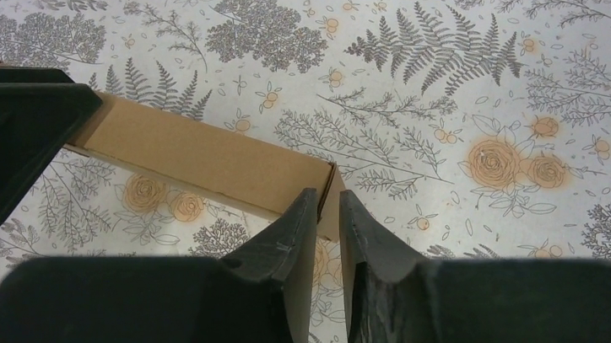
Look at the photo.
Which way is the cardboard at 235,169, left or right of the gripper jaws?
Left.
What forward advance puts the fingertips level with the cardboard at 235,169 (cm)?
1.8 cm.
